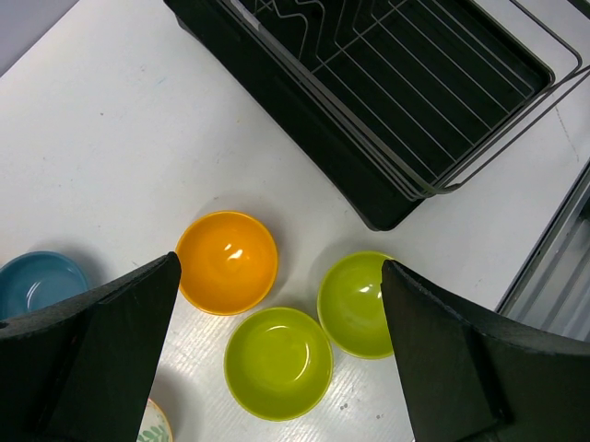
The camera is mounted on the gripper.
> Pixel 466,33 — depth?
441 mm
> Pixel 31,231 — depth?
444 mm
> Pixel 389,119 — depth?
420 mm
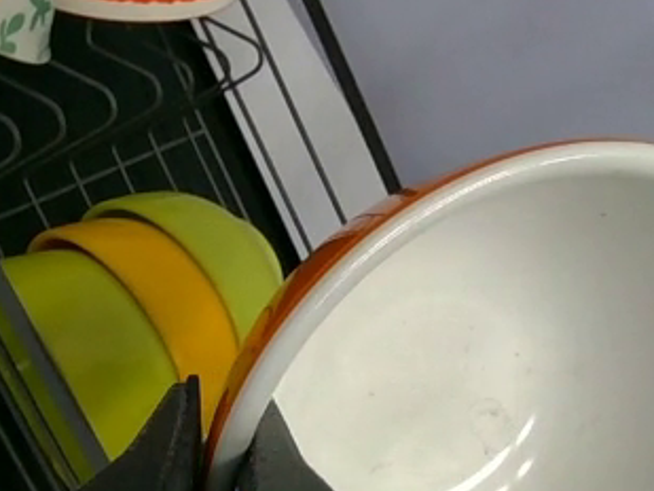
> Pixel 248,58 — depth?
491 mm
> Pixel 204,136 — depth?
487 mm
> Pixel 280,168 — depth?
504 mm
